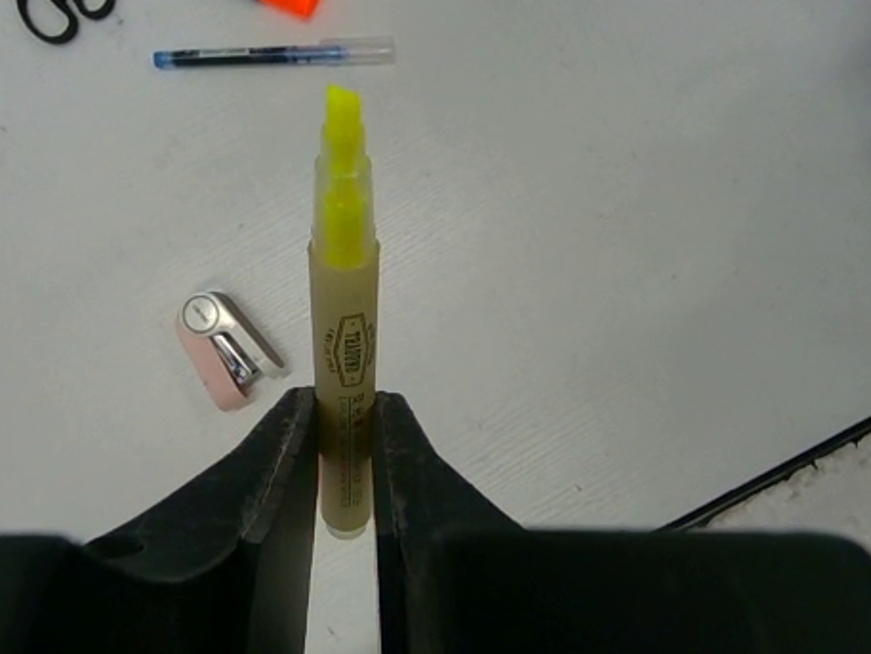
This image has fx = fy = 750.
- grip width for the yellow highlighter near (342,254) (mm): 10
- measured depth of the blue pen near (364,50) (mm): 435
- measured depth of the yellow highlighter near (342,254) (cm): 10.9
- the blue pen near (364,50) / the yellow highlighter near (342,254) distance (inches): 14.1
